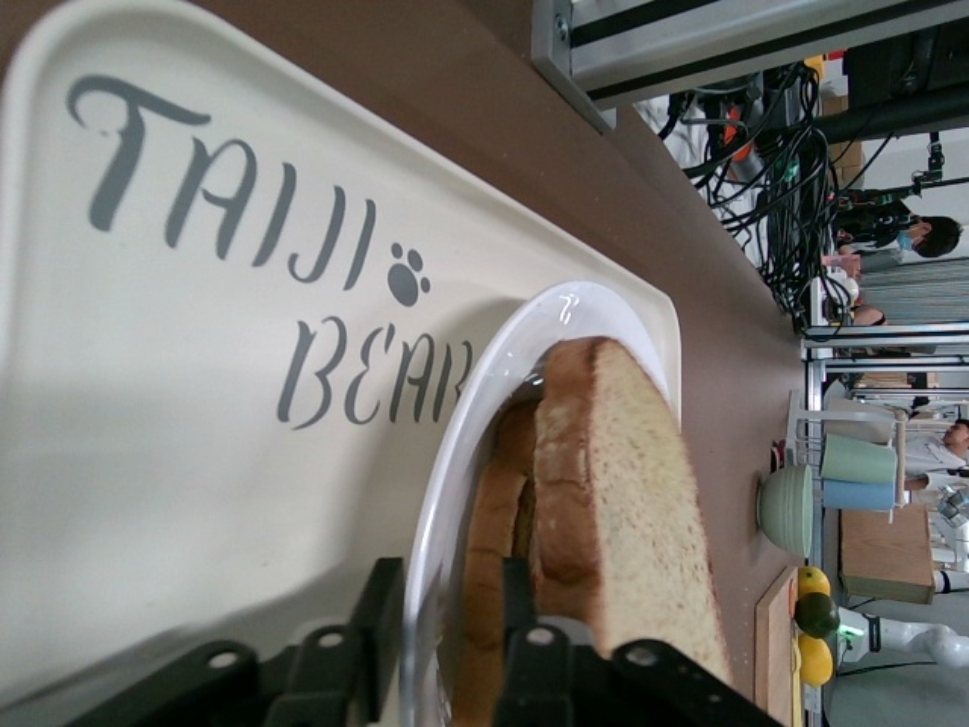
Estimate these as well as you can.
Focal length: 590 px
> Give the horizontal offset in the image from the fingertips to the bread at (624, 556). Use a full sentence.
In the left-right direction, the bread at (624, 556) is displaced from the claw by 2.0 inches right.
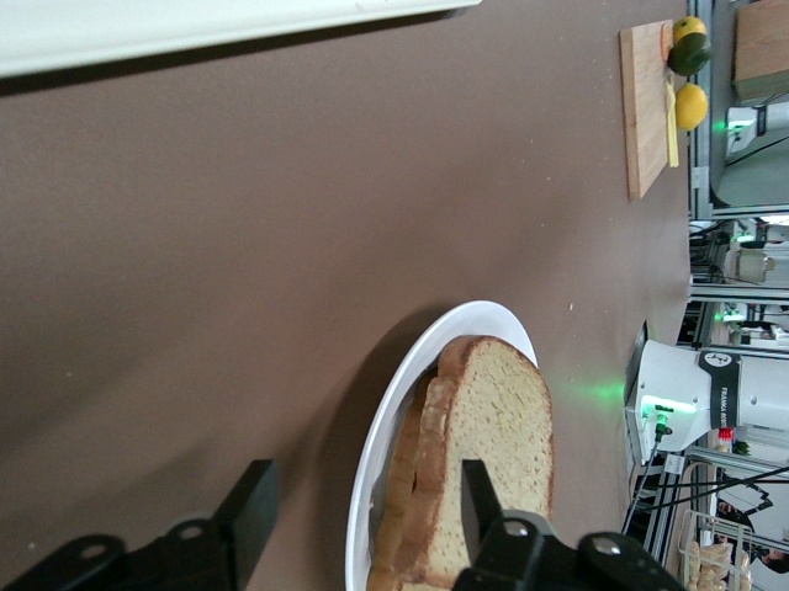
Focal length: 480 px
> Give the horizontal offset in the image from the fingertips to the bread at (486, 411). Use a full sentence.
In the left-right direction, the bread at (486, 411) is displaced from the claw by 2.4 inches right.
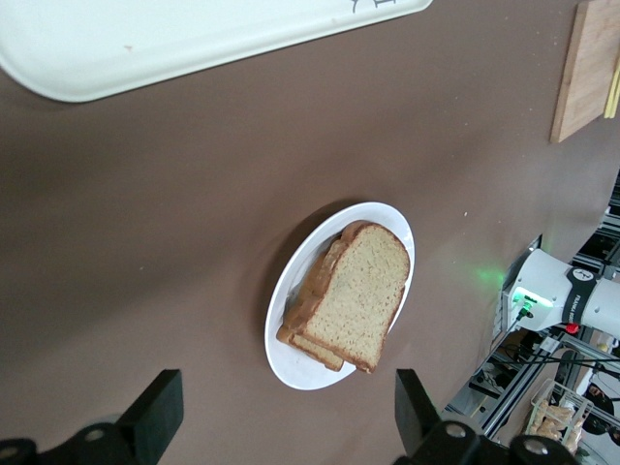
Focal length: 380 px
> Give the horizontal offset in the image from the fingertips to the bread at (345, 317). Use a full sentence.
In the left-right direction, the bread at (345, 317) is displaced from the claw by 1.6 inches right.
